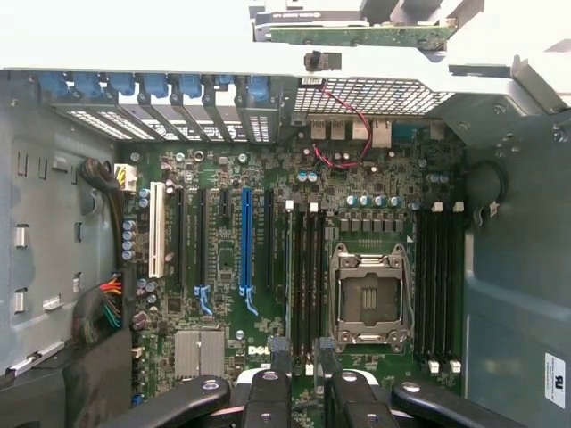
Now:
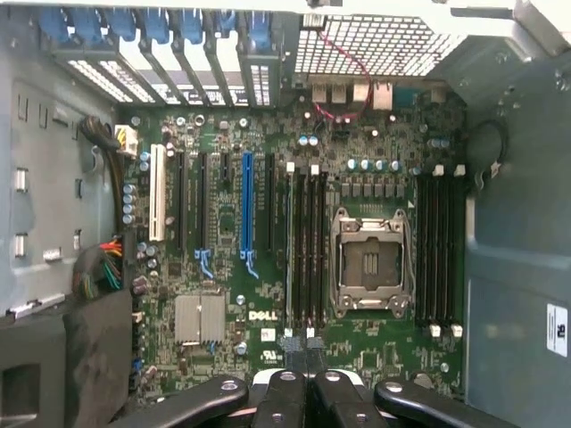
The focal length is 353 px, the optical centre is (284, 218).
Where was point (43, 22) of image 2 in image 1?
[42, 79]
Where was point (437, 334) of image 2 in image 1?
[436, 370]
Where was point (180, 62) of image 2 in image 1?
[179, 112]
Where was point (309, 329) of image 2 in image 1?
[308, 365]
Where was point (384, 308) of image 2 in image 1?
[383, 342]
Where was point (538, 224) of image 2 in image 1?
[536, 271]
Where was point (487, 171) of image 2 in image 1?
[486, 209]
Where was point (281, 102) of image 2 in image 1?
[280, 137]
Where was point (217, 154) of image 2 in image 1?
[216, 190]
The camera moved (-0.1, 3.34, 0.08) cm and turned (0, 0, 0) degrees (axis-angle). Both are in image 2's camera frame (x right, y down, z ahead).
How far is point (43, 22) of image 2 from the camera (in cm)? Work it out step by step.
In image 1: (42, 79)
Lens distortion: small
Without the rotation = (42, 79) rotated by (0, 0, 0) degrees = (42, 79)
Disparity in y = 79 - 22 = 57 px
Pixels from centre = 79 - 218 = -139 px
Depth = (focal length · move down - pixels from centre · move ahead) / disparity = (353 · 3.34 - (-139) · 0.08) / 57 = (1179.02 - (-11.12)) / 57 = 1190.14 / 57 = 20.9 cm
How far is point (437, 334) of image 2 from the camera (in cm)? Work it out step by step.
In image 1: (436, 370)
Lens distortion: small
Without the rotation = (436, 370) rotated by (0, 0, 0) degrees = (436, 370)
Disparity in y = 370 - 334 = 36 px
Pixels from centre = 370 - 218 = 152 px
Depth = (focal length · move down - pixels from centre · move ahead) / disparity = (353 · 3.34 - 152 · 0.08) / 36 = (1179.02 - 12.16) / 36 = 1166.86 / 36 = 32.4 cm
